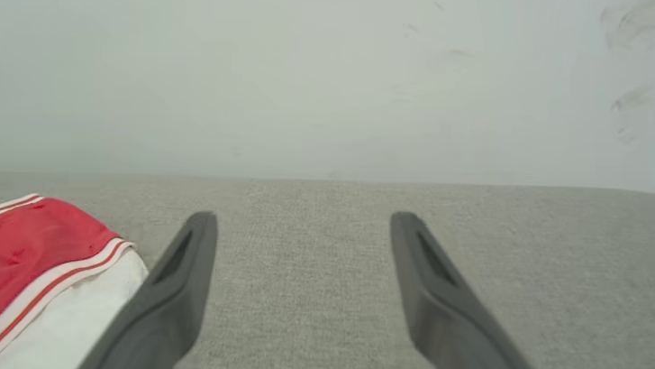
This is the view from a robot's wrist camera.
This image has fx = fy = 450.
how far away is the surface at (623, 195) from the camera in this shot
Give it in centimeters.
about 39.1 centimeters
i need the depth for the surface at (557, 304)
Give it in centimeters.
about 24.9 centimeters
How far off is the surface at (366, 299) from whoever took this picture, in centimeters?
about 24.4 centimeters
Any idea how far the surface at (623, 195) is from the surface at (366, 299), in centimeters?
about 28.2 centimeters
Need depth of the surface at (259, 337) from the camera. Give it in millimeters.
about 217 millimeters
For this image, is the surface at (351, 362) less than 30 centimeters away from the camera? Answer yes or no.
yes
